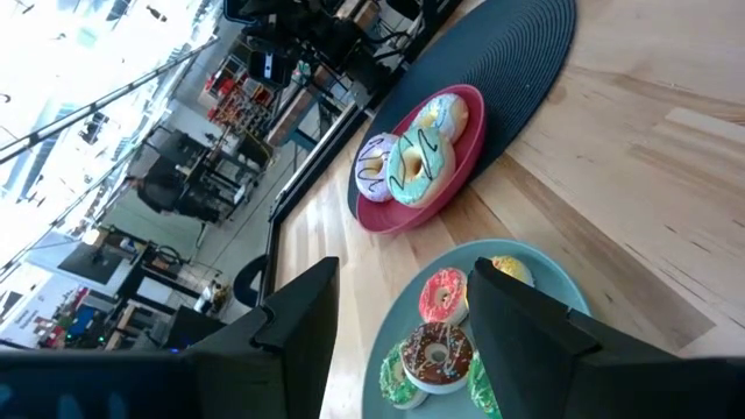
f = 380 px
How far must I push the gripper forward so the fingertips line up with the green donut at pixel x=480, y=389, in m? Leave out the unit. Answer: 0.08
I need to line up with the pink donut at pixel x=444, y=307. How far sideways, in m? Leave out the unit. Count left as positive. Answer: -0.04
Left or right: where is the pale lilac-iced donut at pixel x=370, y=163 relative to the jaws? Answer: left
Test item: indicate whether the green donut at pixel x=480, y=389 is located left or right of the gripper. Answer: right
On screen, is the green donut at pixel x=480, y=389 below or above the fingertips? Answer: below
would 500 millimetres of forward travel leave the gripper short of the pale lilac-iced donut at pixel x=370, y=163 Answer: no
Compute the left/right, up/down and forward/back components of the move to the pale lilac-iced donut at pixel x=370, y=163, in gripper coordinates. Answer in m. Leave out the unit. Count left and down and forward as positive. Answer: 0.02, 0.05, 0.37
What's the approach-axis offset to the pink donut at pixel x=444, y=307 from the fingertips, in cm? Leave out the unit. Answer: 14
